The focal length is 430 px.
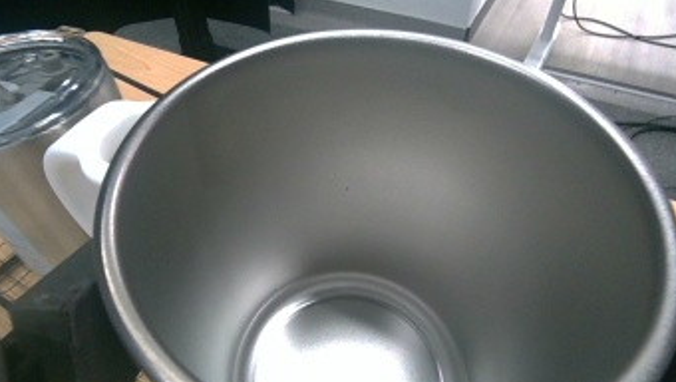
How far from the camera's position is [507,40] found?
1699 mm

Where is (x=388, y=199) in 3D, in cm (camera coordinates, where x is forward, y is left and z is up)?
(11.8, -1.4, -0.3)

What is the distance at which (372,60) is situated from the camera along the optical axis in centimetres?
9.7

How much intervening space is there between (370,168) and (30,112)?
158 millimetres

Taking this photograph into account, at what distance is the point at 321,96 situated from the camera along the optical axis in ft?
0.33

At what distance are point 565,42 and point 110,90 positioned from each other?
6.127 ft

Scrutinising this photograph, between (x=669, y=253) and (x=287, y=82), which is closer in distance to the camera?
(x=669, y=253)

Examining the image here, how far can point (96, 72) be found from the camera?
193 millimetres

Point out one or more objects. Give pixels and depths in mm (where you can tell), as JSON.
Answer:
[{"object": "open steel cup", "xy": [380, 235], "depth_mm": 125}, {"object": "white handle", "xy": [88, 156]}]

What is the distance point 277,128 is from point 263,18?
1.38 metres

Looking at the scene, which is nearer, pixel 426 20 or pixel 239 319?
pixel 239 319

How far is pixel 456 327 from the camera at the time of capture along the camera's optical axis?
0.384 feet

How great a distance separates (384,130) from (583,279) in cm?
5.3

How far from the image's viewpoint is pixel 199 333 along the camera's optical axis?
0.303 feet

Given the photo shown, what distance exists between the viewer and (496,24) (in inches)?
70.36

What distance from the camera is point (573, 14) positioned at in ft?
6.03

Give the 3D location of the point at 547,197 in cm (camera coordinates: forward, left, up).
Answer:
(9.1, -4.4, -0.2)
